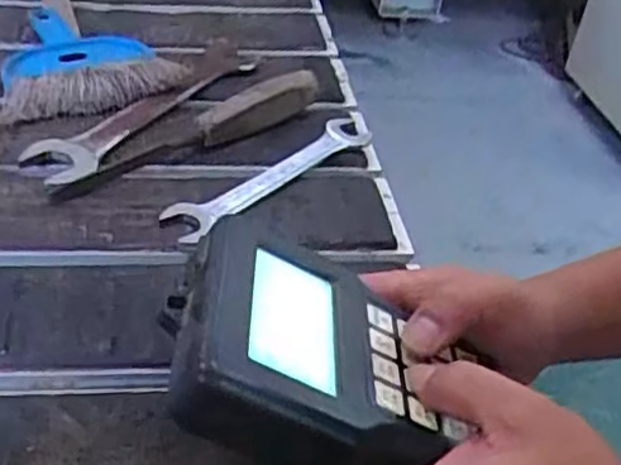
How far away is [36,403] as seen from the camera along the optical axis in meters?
0.38

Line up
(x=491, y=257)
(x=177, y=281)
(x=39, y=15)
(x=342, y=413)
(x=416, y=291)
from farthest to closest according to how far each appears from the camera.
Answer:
(x=491, y=257), (x=39, y=15), (x=177, y=281), (x=416, y=291), (x=342, y=413)

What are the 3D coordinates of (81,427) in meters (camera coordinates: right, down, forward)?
(-0.108, 0.092, 0.366)

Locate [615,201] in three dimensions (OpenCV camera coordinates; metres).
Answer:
(0.746, -0.073, 2.033)

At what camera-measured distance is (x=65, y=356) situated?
40.4 centimetres

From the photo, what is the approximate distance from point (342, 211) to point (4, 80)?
0.30m

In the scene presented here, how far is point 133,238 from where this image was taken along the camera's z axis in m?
0.49

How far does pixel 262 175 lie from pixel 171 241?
0.303 feet

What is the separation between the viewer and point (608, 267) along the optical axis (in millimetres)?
404

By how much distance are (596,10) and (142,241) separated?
6.546 feet

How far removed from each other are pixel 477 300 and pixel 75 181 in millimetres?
292

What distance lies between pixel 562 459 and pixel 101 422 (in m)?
0.21

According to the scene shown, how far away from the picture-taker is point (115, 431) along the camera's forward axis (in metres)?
0.37

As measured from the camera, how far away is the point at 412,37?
2.54 metres

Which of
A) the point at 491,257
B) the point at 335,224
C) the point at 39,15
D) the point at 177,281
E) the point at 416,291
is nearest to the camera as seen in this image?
the point at 416,291

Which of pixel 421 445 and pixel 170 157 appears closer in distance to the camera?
pixel 421 445

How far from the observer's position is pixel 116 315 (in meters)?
0.43

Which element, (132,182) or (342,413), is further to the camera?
(132,182)

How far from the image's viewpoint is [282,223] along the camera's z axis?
1.668 feet

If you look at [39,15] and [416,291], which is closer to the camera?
[416,291]

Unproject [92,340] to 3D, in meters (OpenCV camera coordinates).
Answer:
(-0.114, 0.057, 0.410)

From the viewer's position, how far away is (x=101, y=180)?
524 mm

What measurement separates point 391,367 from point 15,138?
361 millimetres
